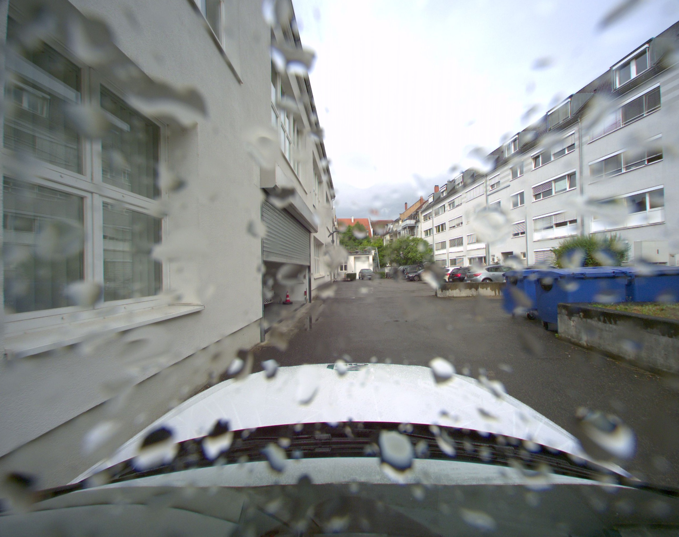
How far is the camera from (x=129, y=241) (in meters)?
2.98

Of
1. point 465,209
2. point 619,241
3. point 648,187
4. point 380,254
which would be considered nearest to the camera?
point 619,241

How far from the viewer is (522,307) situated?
22.5 feet

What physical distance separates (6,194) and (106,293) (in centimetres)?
123

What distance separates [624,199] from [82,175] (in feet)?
86.5

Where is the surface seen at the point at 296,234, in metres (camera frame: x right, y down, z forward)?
(-1.68, -1.15, 8.99)

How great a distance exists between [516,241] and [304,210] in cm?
2686

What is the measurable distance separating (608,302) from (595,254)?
13.9m

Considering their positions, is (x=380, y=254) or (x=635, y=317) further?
(x=380, y=254)

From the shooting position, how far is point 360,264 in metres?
41.7

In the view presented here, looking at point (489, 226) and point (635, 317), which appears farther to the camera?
point (489, 226)

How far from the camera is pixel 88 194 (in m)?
2.22

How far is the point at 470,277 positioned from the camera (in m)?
16.5

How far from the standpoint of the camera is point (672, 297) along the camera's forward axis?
16.2 ft

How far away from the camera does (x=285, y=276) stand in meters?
11.6

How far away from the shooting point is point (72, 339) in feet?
5.50

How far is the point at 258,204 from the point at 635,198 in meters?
28.7

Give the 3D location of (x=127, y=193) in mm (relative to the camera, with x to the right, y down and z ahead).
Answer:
(-2255, -755, 2647)

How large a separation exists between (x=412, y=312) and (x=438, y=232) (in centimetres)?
4055

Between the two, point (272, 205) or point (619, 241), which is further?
point (619, 241)

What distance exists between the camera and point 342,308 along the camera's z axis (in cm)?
978

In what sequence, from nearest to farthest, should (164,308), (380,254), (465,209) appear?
1. (164,308)
2. (465,209)
3. (380,254)

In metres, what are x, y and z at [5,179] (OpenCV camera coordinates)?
(-1.87, -0.47, 1.40)
